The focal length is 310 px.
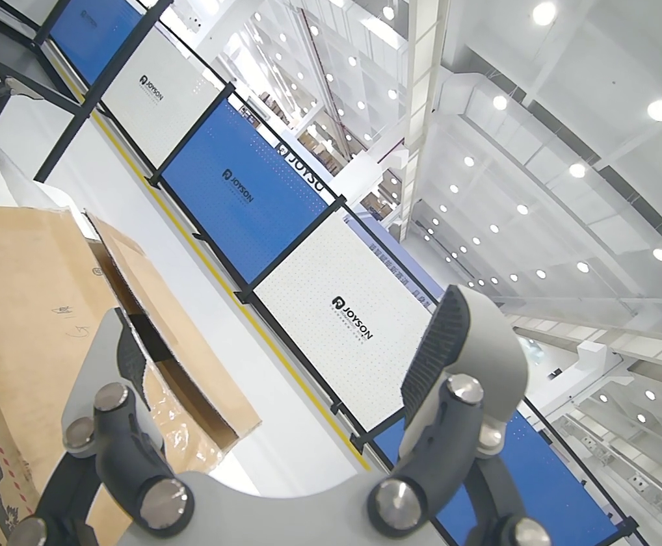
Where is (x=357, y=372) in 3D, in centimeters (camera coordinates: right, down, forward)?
(18.9, 78.4, 243.2)

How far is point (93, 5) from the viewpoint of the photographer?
2.577 m

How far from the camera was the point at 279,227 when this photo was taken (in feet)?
8.436

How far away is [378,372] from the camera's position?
2.403m

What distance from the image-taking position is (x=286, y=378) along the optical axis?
217.7 cm

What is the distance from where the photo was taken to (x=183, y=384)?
1.058 ft

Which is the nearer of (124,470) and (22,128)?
(124,470)

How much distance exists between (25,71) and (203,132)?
2.267 metres

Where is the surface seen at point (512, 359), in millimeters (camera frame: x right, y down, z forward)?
(45, 22, 83)

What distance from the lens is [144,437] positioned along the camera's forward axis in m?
0.068

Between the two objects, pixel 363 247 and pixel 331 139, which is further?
pixel 331 139

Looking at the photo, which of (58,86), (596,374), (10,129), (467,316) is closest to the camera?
(467,316)

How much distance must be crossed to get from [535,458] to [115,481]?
2821 mm

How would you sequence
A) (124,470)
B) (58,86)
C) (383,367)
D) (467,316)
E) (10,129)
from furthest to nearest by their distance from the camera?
(383,367)
(10,129)
(58,86)
(467,316)
(124,470)

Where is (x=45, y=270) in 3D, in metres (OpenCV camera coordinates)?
(-0.250, -0.001, 0.244)

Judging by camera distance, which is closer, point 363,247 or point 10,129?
point 10,129

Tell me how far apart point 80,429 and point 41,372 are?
0.195 m

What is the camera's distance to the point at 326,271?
8.251 feet

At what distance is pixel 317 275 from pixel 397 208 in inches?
198.09

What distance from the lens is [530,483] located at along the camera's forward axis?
2.169m

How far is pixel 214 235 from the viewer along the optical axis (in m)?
2.649

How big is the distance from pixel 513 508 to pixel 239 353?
201.6cm

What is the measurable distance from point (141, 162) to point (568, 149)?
5.940 m
